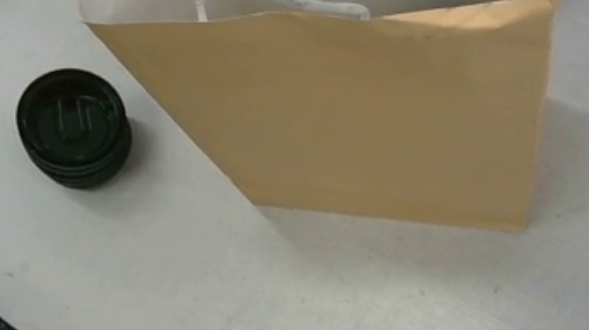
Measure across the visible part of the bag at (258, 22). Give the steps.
Physical span ≈ 20.3 cm
Endpoints: (86, 22), (552, 22)
Span in the image = 552 − 86 = 466 px
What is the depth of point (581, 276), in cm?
45.5
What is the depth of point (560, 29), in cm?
51.0
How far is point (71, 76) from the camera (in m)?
0.571
